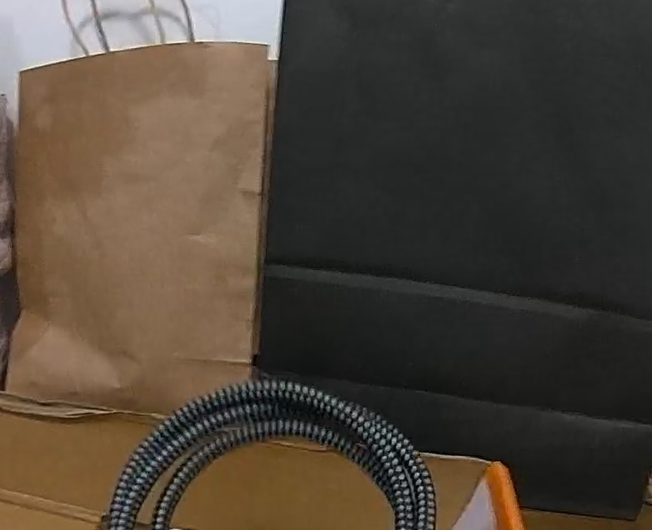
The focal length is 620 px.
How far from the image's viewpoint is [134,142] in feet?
1.329

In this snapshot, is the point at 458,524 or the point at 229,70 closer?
the point at 458,524

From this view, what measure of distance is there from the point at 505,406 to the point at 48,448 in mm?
254

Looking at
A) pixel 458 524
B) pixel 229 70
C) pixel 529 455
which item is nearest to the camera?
pixel 458 524

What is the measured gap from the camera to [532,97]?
1.038 ft

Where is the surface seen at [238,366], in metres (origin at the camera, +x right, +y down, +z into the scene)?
(-0.057, 0.067, 0.403)

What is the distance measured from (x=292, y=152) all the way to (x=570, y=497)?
26.1 centimetres

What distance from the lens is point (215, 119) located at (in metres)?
0.398

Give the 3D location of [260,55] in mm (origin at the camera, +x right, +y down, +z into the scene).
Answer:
(-40, -142, 398)

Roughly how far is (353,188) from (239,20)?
0.190 metres

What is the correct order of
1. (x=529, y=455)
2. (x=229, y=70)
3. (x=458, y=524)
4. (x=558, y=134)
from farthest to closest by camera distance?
(x=229, y=70) > (x=529, y=455) > (x=558, y=134) > (x=458, y=524)

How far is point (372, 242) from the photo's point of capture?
342 mm

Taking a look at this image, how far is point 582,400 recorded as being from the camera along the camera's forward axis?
0.332 meters

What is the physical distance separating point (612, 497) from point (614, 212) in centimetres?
17.1

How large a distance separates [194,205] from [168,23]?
0.162 meters

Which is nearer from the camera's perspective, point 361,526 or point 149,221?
point 361,526

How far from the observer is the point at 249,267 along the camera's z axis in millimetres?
401

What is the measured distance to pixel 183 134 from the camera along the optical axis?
399mm

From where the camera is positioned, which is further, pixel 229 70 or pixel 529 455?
pixel 229 70

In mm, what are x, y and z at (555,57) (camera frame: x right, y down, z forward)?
(124, -118, 310)

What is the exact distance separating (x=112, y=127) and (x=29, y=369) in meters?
0.196

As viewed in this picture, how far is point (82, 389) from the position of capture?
41.8cm

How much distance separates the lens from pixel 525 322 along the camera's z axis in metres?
0.333
